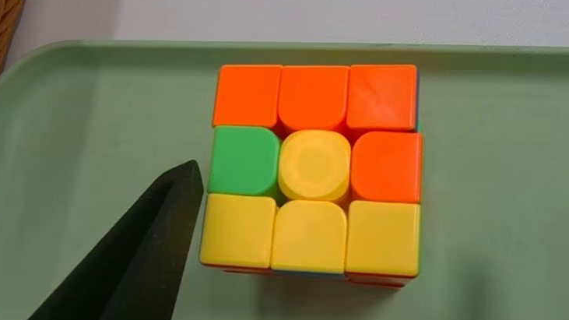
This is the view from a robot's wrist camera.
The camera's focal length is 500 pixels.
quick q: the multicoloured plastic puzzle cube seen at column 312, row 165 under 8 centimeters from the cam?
no
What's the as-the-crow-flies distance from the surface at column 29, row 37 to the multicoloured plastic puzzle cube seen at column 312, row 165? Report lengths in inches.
I'd say 6.7 inches.
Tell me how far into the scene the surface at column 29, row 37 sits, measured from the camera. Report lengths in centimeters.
Looks like 23.8 centimeters.
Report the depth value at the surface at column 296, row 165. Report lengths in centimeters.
Roughly 13.0 centimeters from the viewpoint.
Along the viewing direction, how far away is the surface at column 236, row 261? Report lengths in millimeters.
The camera is 126 millimeters from the surface at column 236, row 261.
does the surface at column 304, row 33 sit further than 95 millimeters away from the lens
yes
